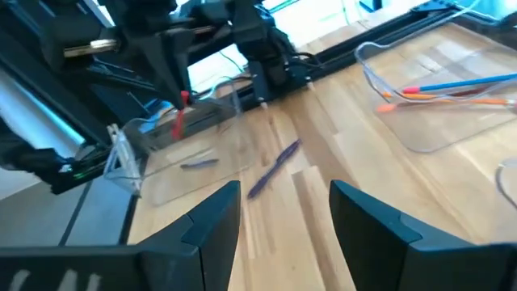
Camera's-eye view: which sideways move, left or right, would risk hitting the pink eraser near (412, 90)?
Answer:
right
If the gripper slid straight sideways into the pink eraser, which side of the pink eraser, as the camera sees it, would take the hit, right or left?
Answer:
left
